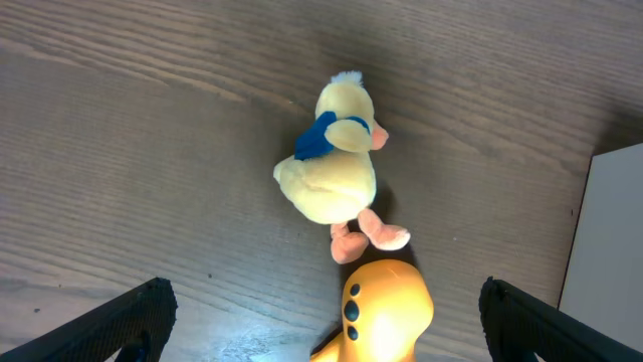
Prompt: In the image, which vertical direction moves the gripper toward the orange toy animal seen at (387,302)?
Response: down

Prompt: To get to the orange toy animal, what vertical direction in the photo does the yellow plush duck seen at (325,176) need to move in?
Response: down

Prompt: is the orange toy animal on the left of the claw? Yes or no?
Response: no

